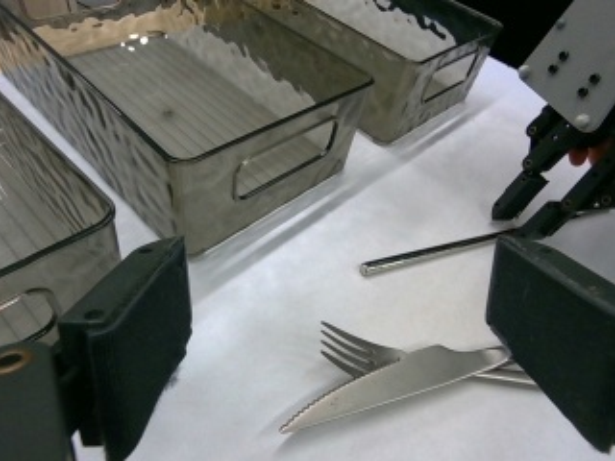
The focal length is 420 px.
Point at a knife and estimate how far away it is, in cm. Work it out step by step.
Location: (435, 365)
Endpoints: (386, 365), (397, 397)
Size in the image = √((397 − 386)² + (397 − 365)²) = 34 px
Actual size ≈ 1.6 cm
Depth = focal length × actual size / size in the image = 420 × 1.6 / 34 = 19.8 cm
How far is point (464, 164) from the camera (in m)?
0.36
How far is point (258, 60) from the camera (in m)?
0.34
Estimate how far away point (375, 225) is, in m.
0.29
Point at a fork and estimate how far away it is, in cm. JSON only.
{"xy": [362, 356], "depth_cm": 21.7}
